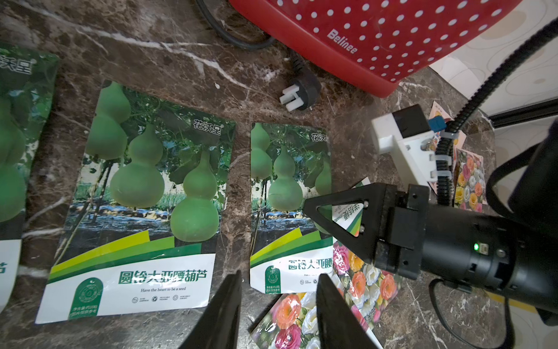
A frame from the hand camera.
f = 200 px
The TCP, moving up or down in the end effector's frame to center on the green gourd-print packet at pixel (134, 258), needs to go 4.4cm down.
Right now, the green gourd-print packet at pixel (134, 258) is 13.7cm from the gripper tips.
